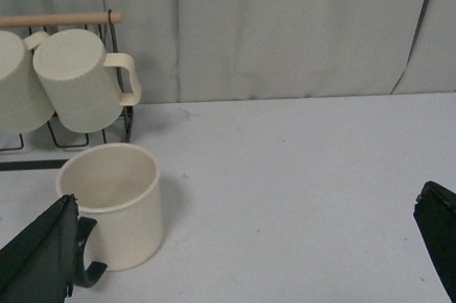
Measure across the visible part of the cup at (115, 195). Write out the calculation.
Real span ≈ 11.9 cm
Opposite edges: (95, 148), (143, 261)
Span in the image = √((143 - 95)² + (261 - 148)²) = 123 px
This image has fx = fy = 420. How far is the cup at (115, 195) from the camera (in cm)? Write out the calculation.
Distance = focal length · real span / span in the image = 420 · 11.9 / 123 = 40.6 cm
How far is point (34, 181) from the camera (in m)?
0.50
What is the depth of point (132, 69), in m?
0.45
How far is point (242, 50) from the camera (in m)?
0.60
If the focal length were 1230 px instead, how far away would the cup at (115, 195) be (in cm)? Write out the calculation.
Distance = focal length · real span / span in the image = 1230 · 11.9 / 123 = 119.0 cm
